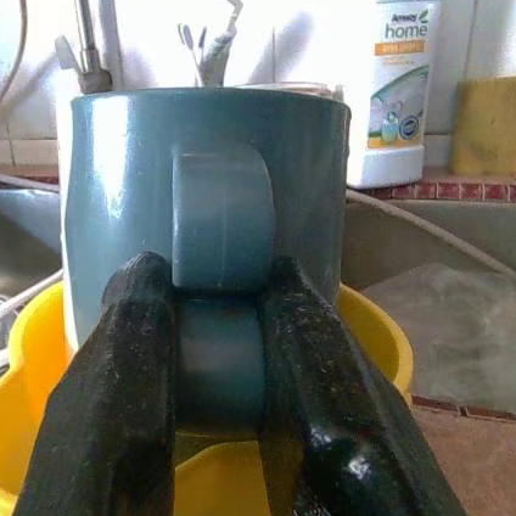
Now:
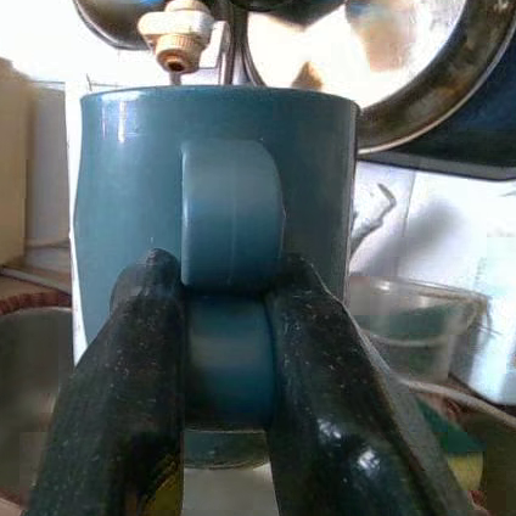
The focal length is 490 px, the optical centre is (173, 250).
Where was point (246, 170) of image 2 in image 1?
moved
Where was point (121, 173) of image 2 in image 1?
moved
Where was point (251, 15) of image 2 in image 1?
out of view
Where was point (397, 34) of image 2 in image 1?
out of view
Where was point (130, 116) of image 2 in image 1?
moved
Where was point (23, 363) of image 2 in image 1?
out of view
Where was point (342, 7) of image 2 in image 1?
out of view
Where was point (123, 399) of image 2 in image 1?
on the gripper
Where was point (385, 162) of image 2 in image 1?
out of view
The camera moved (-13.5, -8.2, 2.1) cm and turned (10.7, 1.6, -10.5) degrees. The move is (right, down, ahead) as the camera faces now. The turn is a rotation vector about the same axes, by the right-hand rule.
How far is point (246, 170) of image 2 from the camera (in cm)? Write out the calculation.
Same point in image 1: it moved, so can't triangulate
Depth: about 8.4 cm
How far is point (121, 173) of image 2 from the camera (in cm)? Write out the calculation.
Same point in image 1: it moved, so can't triangulate
Depth: about 11.4 cm
